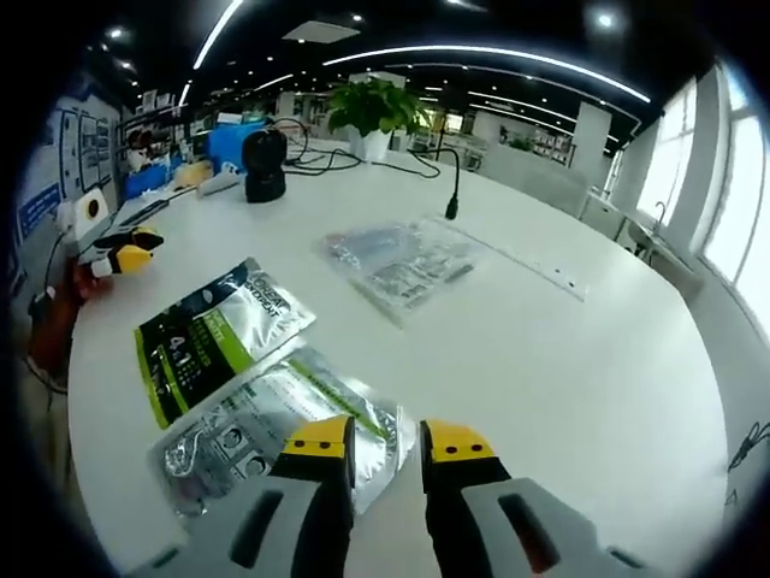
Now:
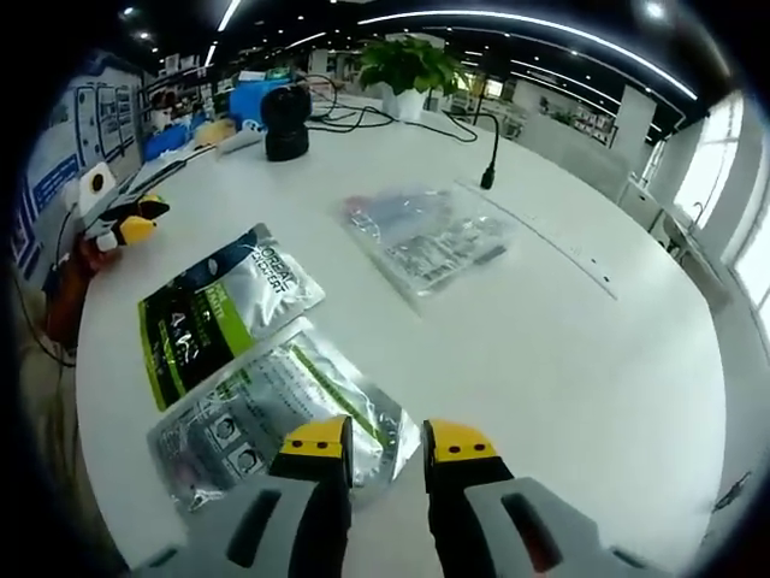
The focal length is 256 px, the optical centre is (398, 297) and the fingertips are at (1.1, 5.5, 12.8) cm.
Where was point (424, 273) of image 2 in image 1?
[402, 293]
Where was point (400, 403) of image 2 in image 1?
[396, 401]
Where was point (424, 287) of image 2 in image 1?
[403, 304]
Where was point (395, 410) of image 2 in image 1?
[392, 407]
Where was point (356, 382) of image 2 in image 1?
[355, 387]
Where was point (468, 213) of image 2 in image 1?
[437, 241]
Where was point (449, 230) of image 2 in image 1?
[422, 256]
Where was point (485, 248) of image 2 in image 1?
[454, 268]
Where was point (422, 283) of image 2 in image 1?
[401, 301]
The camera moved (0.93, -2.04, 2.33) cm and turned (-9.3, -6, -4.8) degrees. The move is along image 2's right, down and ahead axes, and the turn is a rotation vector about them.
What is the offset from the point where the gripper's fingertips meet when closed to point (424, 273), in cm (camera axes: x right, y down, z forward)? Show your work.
Match in image 1: (402, 293)
Lens distortion: small
With the camera's turn undone = (402, 293) rotated by (9.3, 6, 4.8) degrees = (431, 252)
Disparity in y = 252 - 273 = -21 px
Pixels from centre = 252 - 297 = -45 px
Depth = (focal length · move down - pixels from centre · move ahead) / disparity = (256 · (-2.04) - (-45) · 2.33) / (-21) = (-522.24 - (-104.85)) / (-21) = -417.39 / (-21) = 19.9 cm
Right of the camera = (x - centre x) · depth / focal length = (424 - 398) · 19.9 / 256 = 2.0 cm
Down from the camera = (y - centre y) · depth / focal length = (273 - 297) · 19.9 / 256 = -1.9 cm
From the fingertips = (right, down, depth) - fingertips = (2.0, -1.9, 19.9) - (1.1, 5.5, 12.8) = (0.9, -7.4, 7.1) cm
Would closing now pinch that exact spot? no
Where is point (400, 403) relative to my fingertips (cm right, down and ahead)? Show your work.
Match in image 1: (396, 401)
Lens distortion: small
With the camera's turn undone = (396, 401) rotated by (9.3, 6, 4.8) degrees = (416, 356)
Disparity in y = 356 - 403 = -47 px
Pixels from centre = 356 - 297 = 59 px
Depth = (focal length · move down - pixels from centre · move ahead) / disparity = (256 · (-2.04) - 59 · 2.33) / (-47) = (-522.24 - 137.47) / (-47) = -659.71 / (-47) = 14.0 cm
Right of the camera ≈ 0.1 cm
Down from the camera ≈ 6.2 cm
From the fingertips = (right, down, depth) - fingertips = (0.1, 6.2, 14.0) - (1.1, 5.5, 12.8) = (-1.0, 0.7, 1.2) cm
Would closing now pinch that exact spot? maybe
